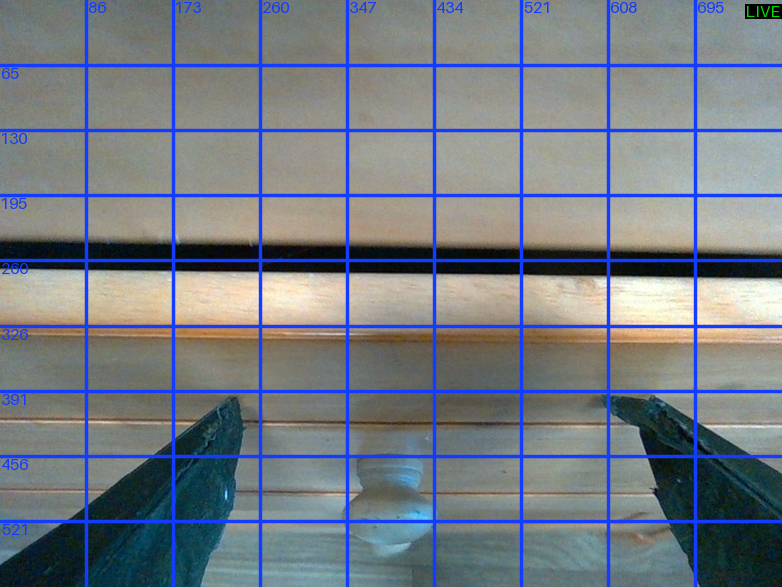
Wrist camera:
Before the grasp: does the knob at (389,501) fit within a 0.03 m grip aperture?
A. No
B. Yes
B
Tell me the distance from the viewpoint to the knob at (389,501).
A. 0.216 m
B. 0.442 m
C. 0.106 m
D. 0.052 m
C
